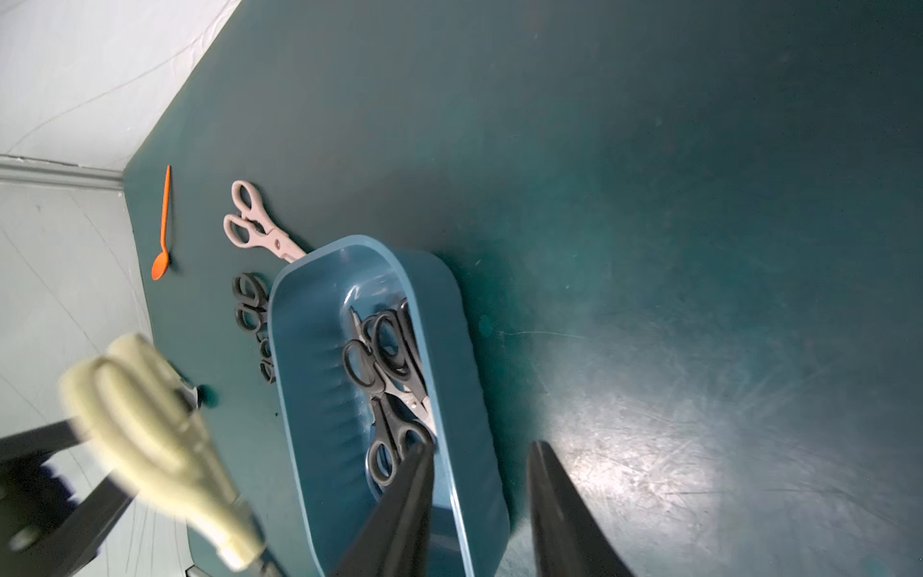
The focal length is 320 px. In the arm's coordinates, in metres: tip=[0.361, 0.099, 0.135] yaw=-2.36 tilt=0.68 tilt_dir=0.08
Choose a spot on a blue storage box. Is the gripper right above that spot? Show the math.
Blue storage box: pixel (351, 273)
Where the gripper would land: (467, 468)
Offset right in the picture ≈ -0.187 m
Offset up in the picture ≈ 0.050 m
Picture right, in the arm's axes = (cos(yaw), sin(yaw)) = (cos(-2.36), sin(-2.36)) = (-0.710, -0.704)
Picture up, in the arm's axes = (-sin(yaw), cos(yaw)) = (0.704, -0.710)
Move = offset right × picture right + offset up × picture up = -0.187 × (-0.710, -0.704) + 0.050 × (0.704, -0.710) = (0.168, 0.096) m
Target = tip + move = (0.361, 0.099) + (0.168, 0.096) = (0.529, 0.195) m
Distance to move = √(0.168² + 0.096²) = 0.193 m
Lined up (within 0.02 m)? 0.193 ≥ 0.02, so no
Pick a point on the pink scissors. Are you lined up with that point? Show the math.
Pink scissors: pixel (251, 221)
Where the gripper would land: (467, 468)
Offset right in the picture ≈ -0.379 m
Offset up in the picture ≈ 0.106 m
Picture right, in the arm's axes = (cos(yaw), sin(yaw)) = (cos(-2.36), sin(-2.36)) = (-0.710, -0.704)
Picture up, in the arm's axes = (-sin(yaw), cos(yaw)) = (0.704, -0.710)
Move = offset right × picture right + offset up × picture up = -0.379 × (-0.710, -0.704) + 0.106 × (0.704, -0.710) = (0.344, 0.192) m
Target = tip + move = (0.361, 0.099) + (0.344, 0.192) = (0.705, 0.291) m
Distance to move = √(0.344² + 0.192²) = 0.394 m
Lined up (within 0.02 m)? 0.394 ≥ 0.02, so no
